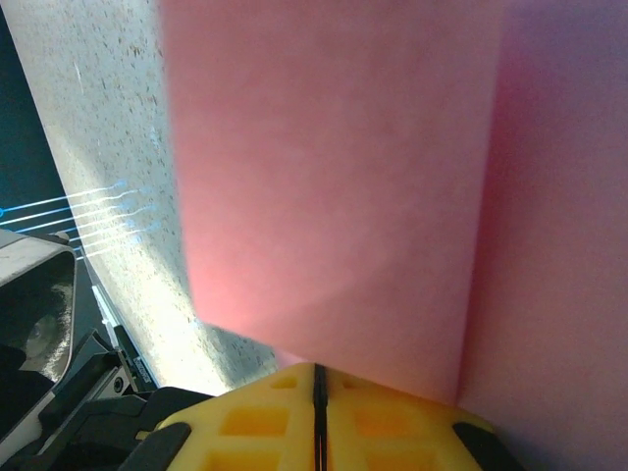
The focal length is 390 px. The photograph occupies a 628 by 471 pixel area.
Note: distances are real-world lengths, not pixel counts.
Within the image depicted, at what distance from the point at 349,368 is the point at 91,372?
11.4 centimetres

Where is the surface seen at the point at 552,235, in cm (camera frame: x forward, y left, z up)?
(4.6, -2.9, 0.1)

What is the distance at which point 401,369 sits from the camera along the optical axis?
0.072 meters

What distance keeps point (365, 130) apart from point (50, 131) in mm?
515

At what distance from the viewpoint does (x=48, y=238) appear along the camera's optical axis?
9.4 centimetres

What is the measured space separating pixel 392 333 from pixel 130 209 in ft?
0.668

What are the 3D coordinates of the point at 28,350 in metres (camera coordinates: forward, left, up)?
(0.094, 0.071, -0.028)

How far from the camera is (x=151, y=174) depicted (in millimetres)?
171

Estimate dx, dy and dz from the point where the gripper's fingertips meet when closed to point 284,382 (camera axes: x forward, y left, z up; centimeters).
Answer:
(-1.4, 0.8, 0.5)

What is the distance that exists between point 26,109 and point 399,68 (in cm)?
62.4

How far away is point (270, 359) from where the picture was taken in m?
0.130

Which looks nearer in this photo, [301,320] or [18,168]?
[301,320]

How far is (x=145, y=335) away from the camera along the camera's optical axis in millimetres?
357

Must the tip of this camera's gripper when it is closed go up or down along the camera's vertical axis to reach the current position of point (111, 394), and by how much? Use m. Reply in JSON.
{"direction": "down", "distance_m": 0.025}

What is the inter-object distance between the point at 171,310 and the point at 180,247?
0.075 meters

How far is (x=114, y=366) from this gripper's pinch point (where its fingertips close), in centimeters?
10.2

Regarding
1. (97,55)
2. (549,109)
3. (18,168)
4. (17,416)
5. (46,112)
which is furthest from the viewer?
(18,168)

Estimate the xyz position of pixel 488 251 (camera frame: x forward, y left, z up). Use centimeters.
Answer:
(5.5, -2.5, -0.2)

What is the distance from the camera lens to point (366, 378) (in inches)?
3.05

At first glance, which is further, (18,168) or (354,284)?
(18,168)

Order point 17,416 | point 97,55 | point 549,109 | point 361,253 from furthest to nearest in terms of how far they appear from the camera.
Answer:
point 97,55 > point 17,416 > point 361,253 > point 549,109

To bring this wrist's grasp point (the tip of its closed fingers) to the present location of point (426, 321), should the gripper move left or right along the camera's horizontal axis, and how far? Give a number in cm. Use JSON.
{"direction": "right", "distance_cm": 1.8}

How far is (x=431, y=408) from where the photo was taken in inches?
2.63

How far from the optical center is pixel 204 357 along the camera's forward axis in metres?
0.202

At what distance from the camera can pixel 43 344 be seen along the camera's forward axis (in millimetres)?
99

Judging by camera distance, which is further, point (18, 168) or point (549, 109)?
point (18, 168)

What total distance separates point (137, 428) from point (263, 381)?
6.1 centimetres
